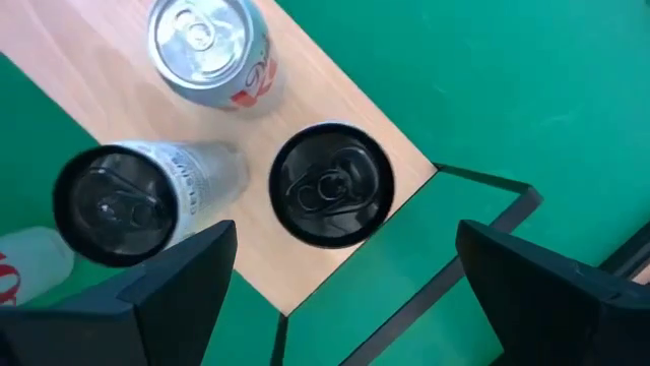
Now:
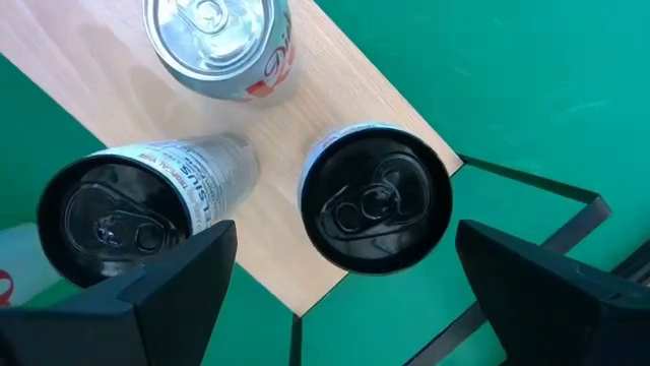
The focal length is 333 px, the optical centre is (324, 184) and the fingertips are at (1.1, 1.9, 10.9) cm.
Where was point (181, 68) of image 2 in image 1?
[175, 79]
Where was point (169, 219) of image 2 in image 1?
[159, 199]
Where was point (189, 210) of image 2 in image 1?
[176, 193]
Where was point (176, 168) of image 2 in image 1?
[167, 158]
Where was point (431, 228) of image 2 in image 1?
[379, 208]
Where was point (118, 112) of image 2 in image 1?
[122, 122]
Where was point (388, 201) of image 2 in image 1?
[341, 184]
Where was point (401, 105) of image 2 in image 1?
[378, 117]
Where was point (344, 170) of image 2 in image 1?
[305, 159]
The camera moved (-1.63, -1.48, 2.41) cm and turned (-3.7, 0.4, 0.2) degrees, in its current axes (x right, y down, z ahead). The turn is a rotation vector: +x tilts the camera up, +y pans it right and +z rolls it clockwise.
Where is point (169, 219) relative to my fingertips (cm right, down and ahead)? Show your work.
In image 1: (159, 199)
Lens distortion: small
With the camera's turn undone = (159, 199) rotated by (3.7, -0.4, -0.2) degrees = (156, 178)
Disparity in y = 178 - 219 = -41 px
Pixels from centre = 178 - 184 = -6 px
Depth = (focal length * move down - pixels from centre * move ahead) / disparity = (333 * (-1.48) - (-6) * 2.41) / (-41) = (-492.84 - (-14.46)) / (-41) = -478.38 / (-41) = 11.7 cm
Right of the camera = (x - centre x) * depth / focal length = (169 - 324) * 11.7 / 333 = -5.4 cm
Down from the camera = (y - centre y) * depth / focal length = (219 - 184) * 11.7 / 333 = 1.2 cm
Offset = (right, down, depth) - fingertips = (-5.4, 1.2, 11.7) - (1.1, 1.9, 10.9) = (-6.5, -0.7, 0.8) cm
Between the fingers? no
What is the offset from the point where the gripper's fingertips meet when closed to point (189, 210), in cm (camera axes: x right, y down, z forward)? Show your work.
In image 1: (176, 193)
Lens distortion: small
With the camera's turn undone = (176, 193) rotated by (3.7, -0.4, -0.2) degrees = (173, 172)
Disparity in y = 172 - 210 = -38 px
Pixels from centre = 172 - 184 = -12 px
Depth = (focal length * move down - pixels from centre * move ahead) / disparity = (333 * (-1.48) - (-12) * 2.41) / (-38) = (-492.84 - (-28.92)) / (-38) = -463.92 / (-38) = 12.2 cm
Right of the camera = (x - centre x) * depth / focal length = (189 - 324) * 12.2 / 333 = -4.9 cm
Down from the camera = (y - centre y) * depth / focal length = (210 - 184) * 12.2 / 333 = 1.0 cm
Offset = (right, down, depth) - fingertips = (-4.9, 1.0, 12.2) - (1.1, 1.9, 10.9) = (-6.0, -0.9, 1.3) cm
Between the fingers? no
